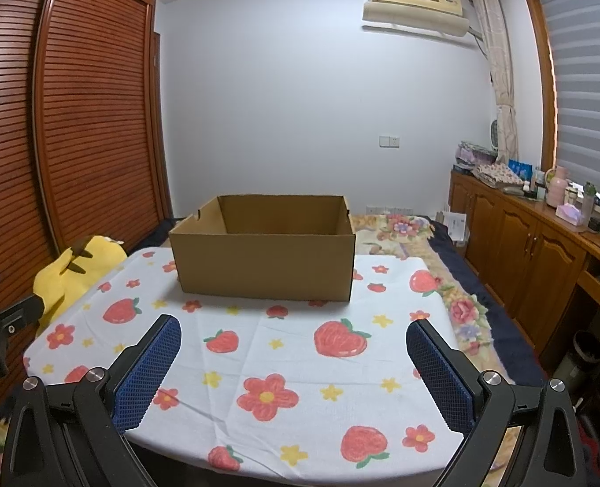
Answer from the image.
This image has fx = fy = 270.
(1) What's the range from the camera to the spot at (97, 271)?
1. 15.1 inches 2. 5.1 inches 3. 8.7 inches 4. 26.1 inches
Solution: 4
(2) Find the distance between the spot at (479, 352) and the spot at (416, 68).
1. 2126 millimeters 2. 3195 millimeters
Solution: 1
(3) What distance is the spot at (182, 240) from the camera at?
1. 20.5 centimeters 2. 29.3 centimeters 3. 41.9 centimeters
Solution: 3
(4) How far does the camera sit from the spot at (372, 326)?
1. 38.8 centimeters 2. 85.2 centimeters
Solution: 1
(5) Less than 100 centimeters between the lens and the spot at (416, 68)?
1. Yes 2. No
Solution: 2
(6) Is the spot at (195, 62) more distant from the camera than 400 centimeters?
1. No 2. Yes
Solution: 1
